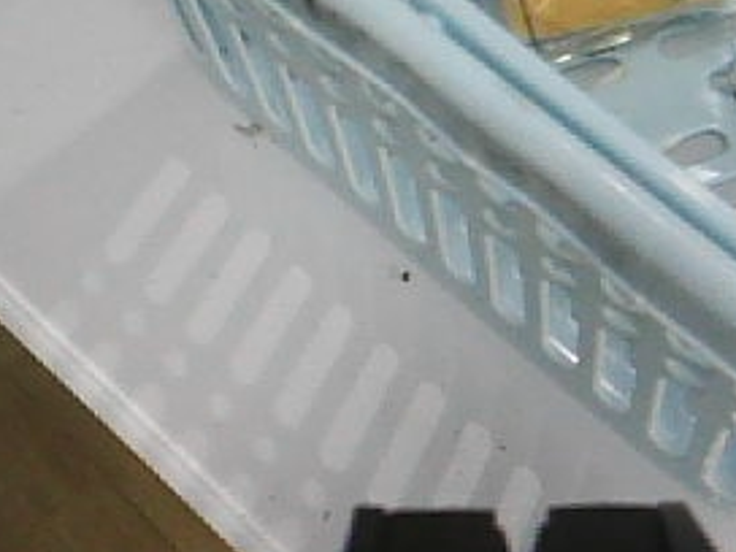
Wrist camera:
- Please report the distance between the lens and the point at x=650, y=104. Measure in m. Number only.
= 0.432
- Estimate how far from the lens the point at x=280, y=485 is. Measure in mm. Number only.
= 392
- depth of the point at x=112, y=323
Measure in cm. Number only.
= 41.9
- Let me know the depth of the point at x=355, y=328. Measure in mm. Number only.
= 412
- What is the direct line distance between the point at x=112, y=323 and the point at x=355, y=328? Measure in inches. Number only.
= 2.9
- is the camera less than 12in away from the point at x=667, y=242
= Yep.
